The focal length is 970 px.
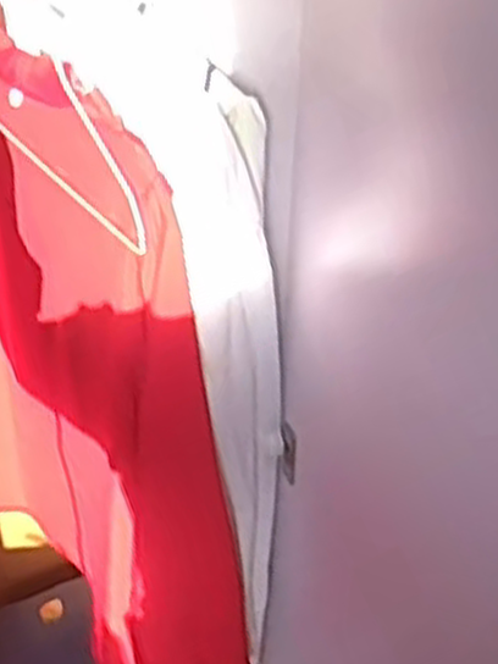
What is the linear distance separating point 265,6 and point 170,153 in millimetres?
125

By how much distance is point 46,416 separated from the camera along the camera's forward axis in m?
1.046

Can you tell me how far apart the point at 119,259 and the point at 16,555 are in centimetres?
79.9

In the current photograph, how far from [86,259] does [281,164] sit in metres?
0.178

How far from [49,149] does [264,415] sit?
0.296 m

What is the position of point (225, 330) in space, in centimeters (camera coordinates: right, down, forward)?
(-2.0, -0.1, 77.7)

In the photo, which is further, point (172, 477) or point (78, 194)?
point (172, 477)

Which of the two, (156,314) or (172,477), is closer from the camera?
(156,314)

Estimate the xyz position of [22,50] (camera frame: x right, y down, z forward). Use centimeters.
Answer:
(-18.8, -23.3, 79.6)

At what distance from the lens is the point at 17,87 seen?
78.8 cm

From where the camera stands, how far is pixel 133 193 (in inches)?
27.55

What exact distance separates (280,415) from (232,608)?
225 millimetres

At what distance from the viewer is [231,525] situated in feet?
2.947

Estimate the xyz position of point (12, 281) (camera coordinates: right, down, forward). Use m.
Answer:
(-0.239, -0.051, 0.968)

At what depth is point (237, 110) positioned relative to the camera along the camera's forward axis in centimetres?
69.8

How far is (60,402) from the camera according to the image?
3.215 feet

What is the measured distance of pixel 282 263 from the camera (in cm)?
78.8

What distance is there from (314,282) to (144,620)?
0.378 meters

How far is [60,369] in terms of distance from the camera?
0.942 m

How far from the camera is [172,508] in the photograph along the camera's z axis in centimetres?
86.3
